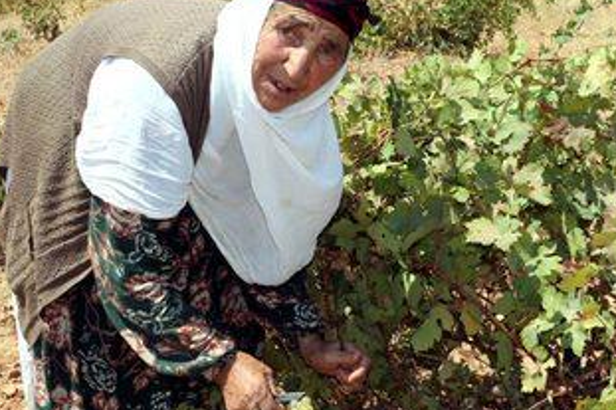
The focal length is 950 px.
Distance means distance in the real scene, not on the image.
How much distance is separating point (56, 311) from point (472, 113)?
105 cm

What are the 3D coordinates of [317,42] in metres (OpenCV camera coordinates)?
(0.02, -0.32, 1.86)

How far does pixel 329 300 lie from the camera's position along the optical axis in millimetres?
2578

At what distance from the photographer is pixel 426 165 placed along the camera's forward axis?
2.26 metres

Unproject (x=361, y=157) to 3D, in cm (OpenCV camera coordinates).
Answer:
(14, -12, 244)

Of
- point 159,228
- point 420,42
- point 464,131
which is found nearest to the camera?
point 159,228

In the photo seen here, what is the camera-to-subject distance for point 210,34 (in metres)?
1.93

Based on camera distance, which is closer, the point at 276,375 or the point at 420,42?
the point at 276,375

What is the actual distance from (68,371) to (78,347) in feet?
0.25

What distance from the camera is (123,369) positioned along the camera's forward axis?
228cm

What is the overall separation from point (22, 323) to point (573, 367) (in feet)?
4.70

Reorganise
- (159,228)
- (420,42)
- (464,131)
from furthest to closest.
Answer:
(420,42) → (464,131) → (159,228)

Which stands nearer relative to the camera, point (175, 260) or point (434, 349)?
point (175, 260)

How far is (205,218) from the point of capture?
218cm

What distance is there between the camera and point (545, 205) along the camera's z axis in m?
2.14

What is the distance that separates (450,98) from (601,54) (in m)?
0.35

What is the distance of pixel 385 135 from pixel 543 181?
41 centimetres

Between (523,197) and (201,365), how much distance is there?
0.83 meters

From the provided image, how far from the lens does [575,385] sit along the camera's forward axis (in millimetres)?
2449

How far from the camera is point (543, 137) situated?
226cm

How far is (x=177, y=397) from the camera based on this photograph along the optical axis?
242 centimetres

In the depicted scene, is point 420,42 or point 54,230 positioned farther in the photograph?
point 420,42

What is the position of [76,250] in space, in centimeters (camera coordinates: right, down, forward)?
(-51, 10, 207)
